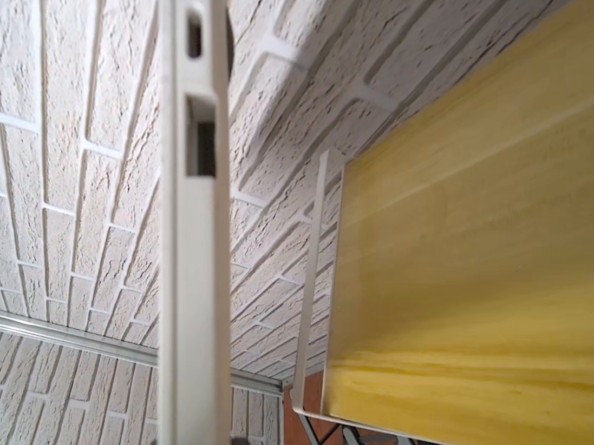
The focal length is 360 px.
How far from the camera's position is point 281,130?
0.39m

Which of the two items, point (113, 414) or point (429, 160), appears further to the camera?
point (113, 414)

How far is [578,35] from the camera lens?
0.743ft

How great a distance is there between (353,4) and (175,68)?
0.922 feet

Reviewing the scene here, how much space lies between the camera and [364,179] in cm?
34.2

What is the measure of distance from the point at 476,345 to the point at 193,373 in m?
0.18

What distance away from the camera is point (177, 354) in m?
0.06

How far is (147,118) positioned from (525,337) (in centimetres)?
34.3

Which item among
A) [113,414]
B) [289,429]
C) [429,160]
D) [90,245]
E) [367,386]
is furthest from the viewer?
[289,429]

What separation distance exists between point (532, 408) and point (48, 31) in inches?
15.89

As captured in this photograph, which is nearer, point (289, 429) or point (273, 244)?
point (273, 244)

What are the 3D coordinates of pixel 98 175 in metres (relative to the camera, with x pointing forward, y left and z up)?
(0.419, 0.248, 0.057)

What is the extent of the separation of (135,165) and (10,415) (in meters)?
0.69

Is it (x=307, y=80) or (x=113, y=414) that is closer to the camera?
(x=307, y=80)

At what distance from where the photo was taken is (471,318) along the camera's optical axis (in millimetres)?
213

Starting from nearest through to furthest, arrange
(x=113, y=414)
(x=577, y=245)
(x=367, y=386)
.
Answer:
(x=577, y=245), (x=367, y=386), (x=113, y=414)

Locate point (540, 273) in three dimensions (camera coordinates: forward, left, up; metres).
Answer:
(0.194, -0.104, -0.023)

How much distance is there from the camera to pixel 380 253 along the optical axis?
0.29 meters

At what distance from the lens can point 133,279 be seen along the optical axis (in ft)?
2.01

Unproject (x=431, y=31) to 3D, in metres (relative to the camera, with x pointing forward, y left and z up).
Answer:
(0.336, -0.099, 0.139)

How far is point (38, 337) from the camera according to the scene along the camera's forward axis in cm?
77.2

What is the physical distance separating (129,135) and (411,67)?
0.28 metres

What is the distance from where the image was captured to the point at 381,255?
288 mm
